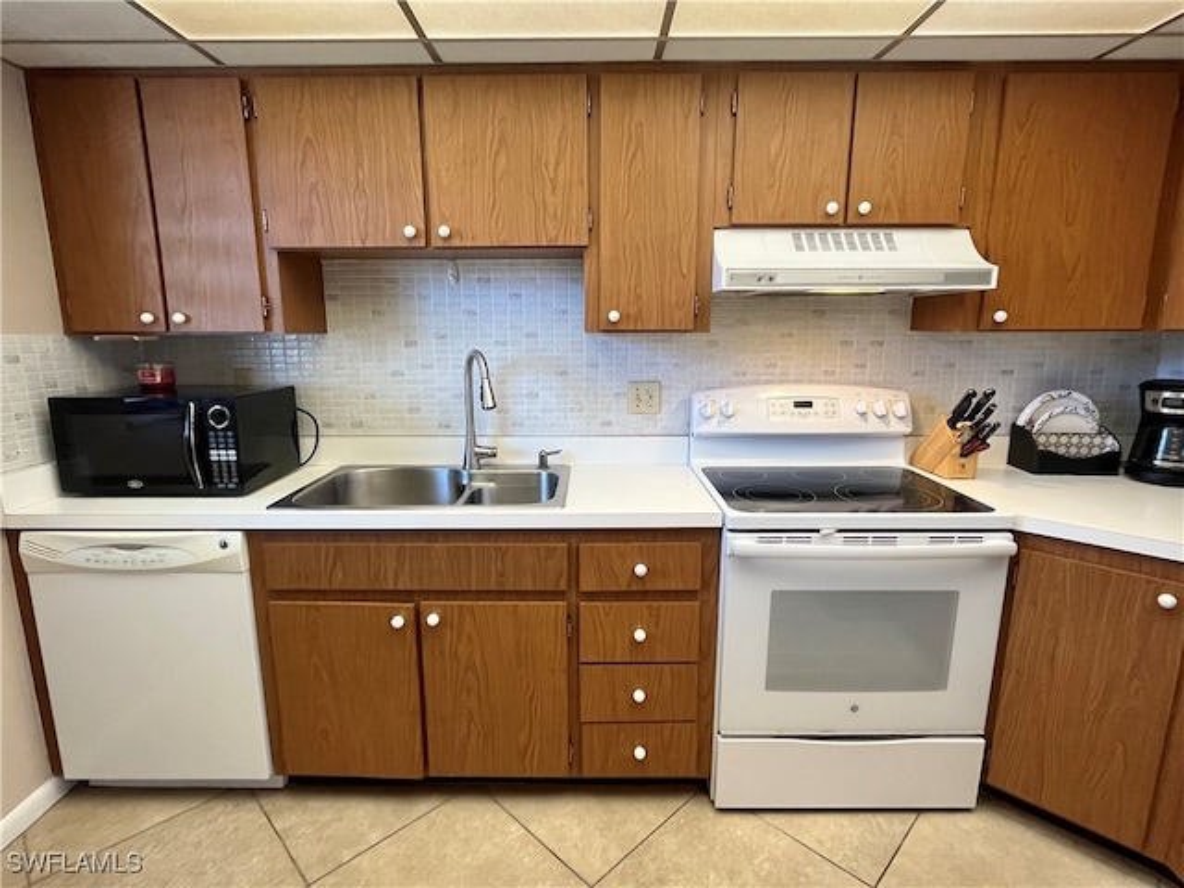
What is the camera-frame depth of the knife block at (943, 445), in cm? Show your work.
Edge pixels: (909, 458), (978, 458)
Physical size across the line of sight ≈ 21.5 cm
Size in the image = 978 − 909 = 69 px
Focal length ≈ 600 px
Depth = focal length × physical size / size in the image = 600 × 21.5 / 69 = 187.0 cm
